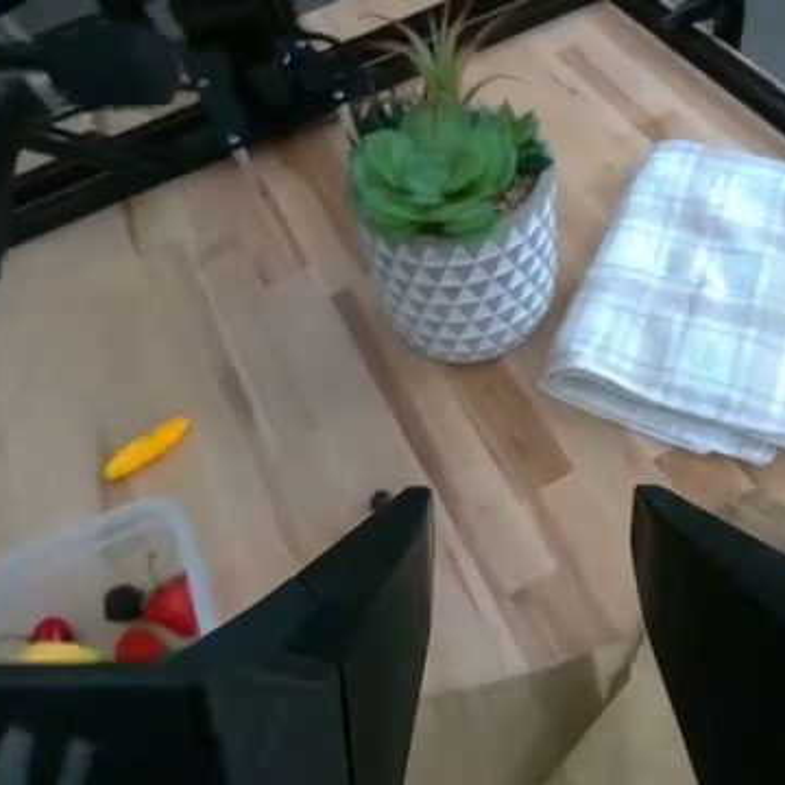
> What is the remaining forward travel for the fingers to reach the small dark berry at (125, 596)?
0.257 metres
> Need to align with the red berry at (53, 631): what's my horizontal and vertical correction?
0.265 metres left and 0.226 metres down
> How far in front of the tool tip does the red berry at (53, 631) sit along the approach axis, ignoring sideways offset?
0.249 metres
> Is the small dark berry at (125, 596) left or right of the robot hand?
Left
